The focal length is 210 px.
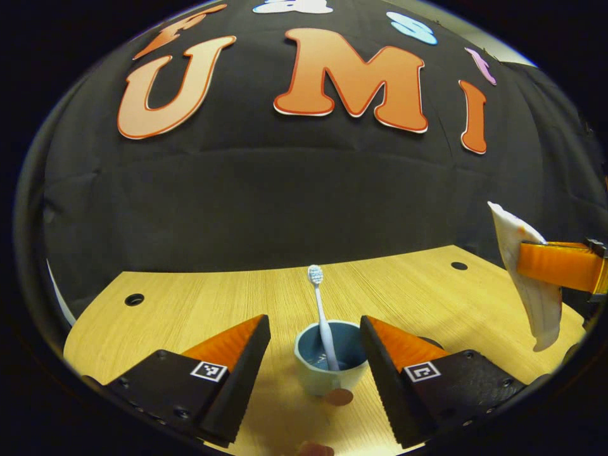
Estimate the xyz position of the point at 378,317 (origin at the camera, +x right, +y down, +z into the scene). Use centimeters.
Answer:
(12.7, 17.6, 30.1)

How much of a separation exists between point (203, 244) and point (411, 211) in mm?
537

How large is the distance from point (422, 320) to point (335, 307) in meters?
0.165

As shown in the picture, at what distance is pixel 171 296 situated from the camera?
353mm

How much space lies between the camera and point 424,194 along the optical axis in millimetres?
480

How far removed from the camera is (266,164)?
38.0 cm

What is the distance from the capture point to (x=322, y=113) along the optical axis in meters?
0.347

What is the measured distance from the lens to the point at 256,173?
0.384m

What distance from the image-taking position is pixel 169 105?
275 mm

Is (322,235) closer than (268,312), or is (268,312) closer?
(268,312)

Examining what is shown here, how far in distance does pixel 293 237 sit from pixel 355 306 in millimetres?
222

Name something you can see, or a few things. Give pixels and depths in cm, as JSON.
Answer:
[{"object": "wooden desktop", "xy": [403, 285], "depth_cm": 39.0}]

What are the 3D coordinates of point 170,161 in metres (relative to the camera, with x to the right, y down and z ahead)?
(-0.277, -0.157, 0.332)

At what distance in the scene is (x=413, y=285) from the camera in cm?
38.3

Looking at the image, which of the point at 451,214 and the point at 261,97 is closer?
the point at 261,97

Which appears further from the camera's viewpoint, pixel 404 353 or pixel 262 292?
pixel 262 292

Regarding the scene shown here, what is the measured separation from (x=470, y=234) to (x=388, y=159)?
20.31 inches

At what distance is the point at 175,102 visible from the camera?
27.6 centimetres
